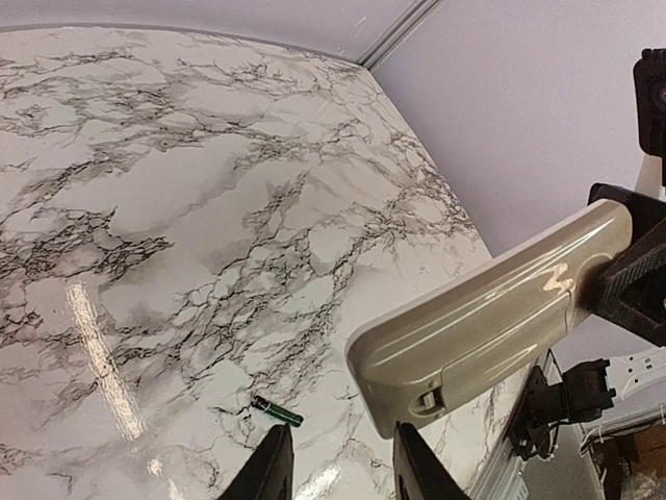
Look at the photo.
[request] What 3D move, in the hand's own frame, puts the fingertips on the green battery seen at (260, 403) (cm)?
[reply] left: 6.1 cm, down: 11.2 cm, forward: 11.5 cm
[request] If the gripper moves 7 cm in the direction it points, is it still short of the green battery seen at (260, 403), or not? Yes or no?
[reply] yes
